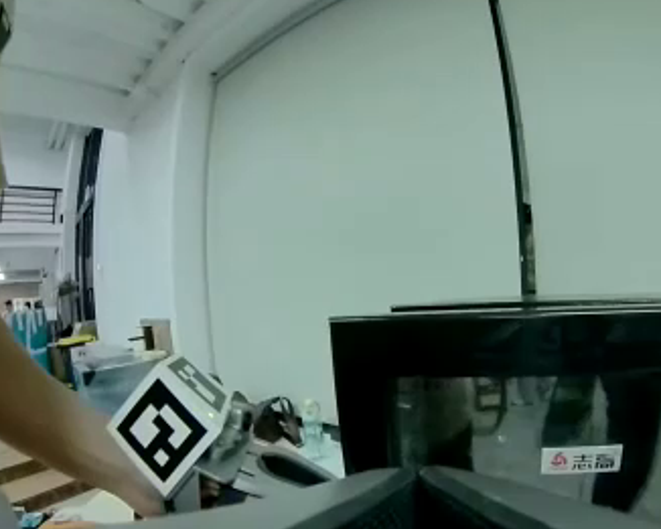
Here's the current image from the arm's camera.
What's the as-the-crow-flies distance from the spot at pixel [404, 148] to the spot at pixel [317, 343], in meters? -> 0.85 metres
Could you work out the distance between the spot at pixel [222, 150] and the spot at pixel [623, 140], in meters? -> 1.95 metres
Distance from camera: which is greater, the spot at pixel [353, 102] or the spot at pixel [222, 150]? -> The spot at pixel [222, 150]
